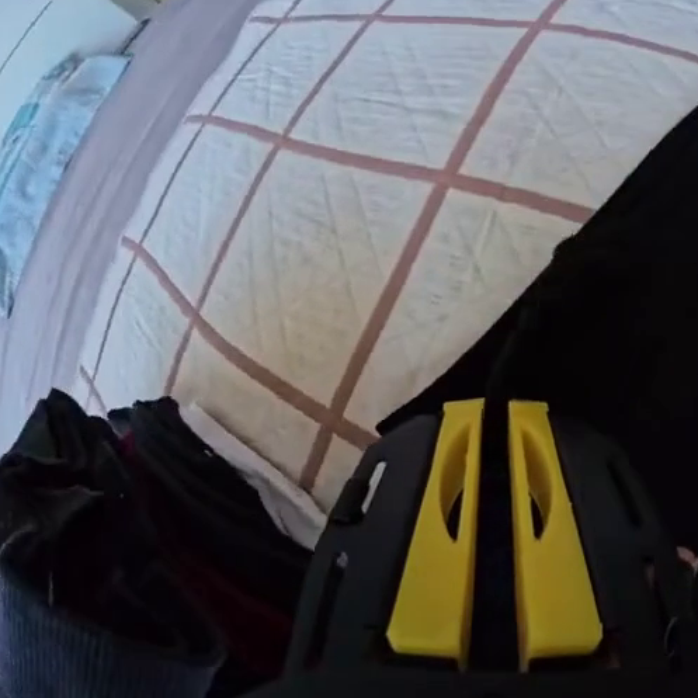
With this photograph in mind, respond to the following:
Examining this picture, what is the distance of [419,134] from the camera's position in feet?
0.944

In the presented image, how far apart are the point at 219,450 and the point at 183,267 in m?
0.224

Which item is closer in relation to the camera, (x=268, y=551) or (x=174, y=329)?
(x=268, y=551)

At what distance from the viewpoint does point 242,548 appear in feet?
0.641

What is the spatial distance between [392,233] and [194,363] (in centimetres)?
21.6

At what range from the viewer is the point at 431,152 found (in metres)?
0.277

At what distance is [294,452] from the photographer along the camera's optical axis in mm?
281

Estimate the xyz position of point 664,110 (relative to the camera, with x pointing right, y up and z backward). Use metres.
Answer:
(0.196, 0.180, -0.186)

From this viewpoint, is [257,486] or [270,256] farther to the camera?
[270,256]

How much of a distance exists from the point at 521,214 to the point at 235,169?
315mm

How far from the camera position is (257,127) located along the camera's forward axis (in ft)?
1.352

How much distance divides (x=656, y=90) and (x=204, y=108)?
1.782 feet

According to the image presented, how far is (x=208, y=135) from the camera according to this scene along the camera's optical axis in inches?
18.57

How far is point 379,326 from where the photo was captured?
0.871ft

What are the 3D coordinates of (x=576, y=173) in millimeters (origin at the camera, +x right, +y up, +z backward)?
(136, 120, -212)

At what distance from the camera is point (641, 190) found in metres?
0.189

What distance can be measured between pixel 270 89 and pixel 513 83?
0.294m

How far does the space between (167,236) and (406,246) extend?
32.6 cm

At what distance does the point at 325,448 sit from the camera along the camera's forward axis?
0.880 feet

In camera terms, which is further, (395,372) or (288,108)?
(288,108)

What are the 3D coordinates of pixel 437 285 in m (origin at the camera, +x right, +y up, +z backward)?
(0.055, 0.041, -0.249)
